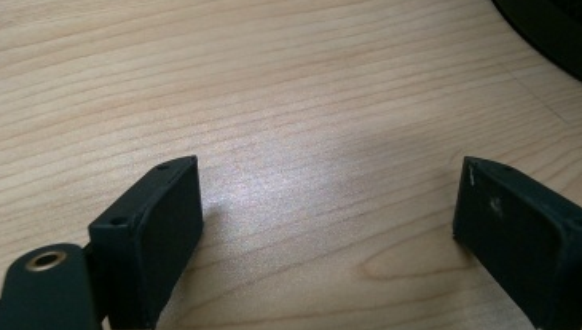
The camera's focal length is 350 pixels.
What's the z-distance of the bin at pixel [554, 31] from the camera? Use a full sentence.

From where the picture was taken, the bin at pixel [554, 31] is about 127 millimeters away.

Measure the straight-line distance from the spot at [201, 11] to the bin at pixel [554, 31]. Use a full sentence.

Measured point to point, the spot at [201, 11] and the bin at pixel [554, 31] are 140 millimeters apart.

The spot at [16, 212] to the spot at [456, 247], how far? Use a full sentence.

The distance separating the spot at [16, 212] and the spot at [456, 247] is roughly 132 millimeters.

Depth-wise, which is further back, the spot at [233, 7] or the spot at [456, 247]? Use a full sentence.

Between the spot at [233, 7] and the spot at [456, 247], the more distant from the lens is the spot at [233, 7].

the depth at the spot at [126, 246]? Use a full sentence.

The depth of the spot at [126, 246] is 61 millimeters.

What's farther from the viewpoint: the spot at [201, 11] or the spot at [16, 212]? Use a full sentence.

Of the two, the spot at [201, 11] and the spot at [16, 212], the farther is the spot at [201, 11].

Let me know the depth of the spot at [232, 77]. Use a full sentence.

Along the camera's viewing axis, the spot at [232, 77] is 131 millimeters out.

